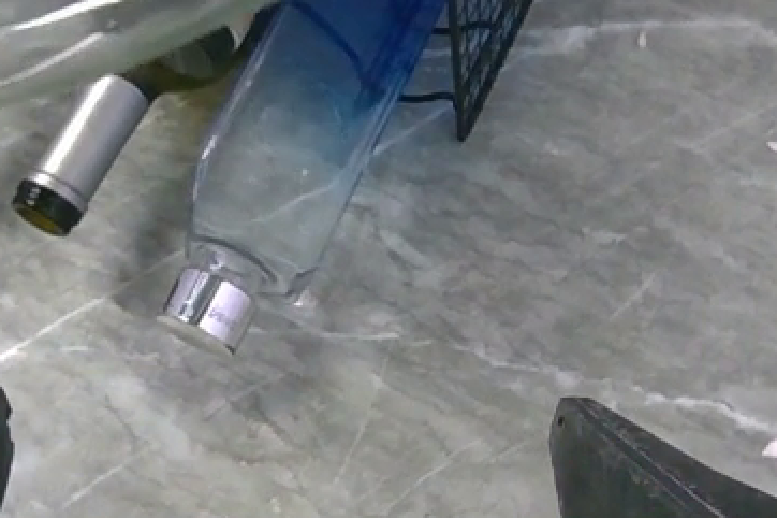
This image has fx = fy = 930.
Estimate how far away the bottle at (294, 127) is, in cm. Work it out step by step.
True span ≈ 5.8 cm
Opposite edges: (231, 96), (366, 162)
Apparent span = sqrt((366 - 231)^2 + (162 - 96)^2) = 150 px
Depth = focal length * true span / apparent span = 930 * 5.8 / 150 = 36.0 cm
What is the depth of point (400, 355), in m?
0.396
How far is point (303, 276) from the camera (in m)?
0.357
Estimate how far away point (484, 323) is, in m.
0.396
